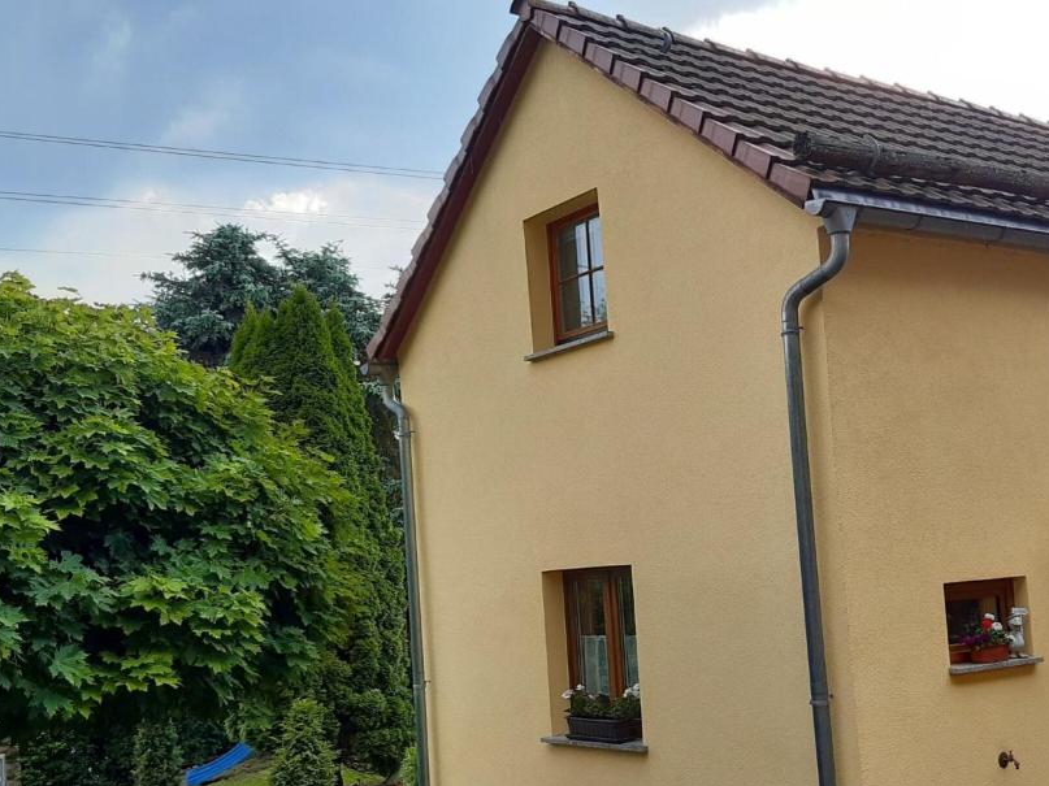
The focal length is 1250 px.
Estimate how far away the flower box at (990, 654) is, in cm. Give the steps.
Edge pixels: (970, 658), (1010, 651)
True span ≈ 24.8 cm
Span in pixels = √((1010 - 970)² + (658 - 651)²) = 41 px
Depth = focal length · true span / span in pixels = 1250 · 24.8 / 41 = 756.1 cm
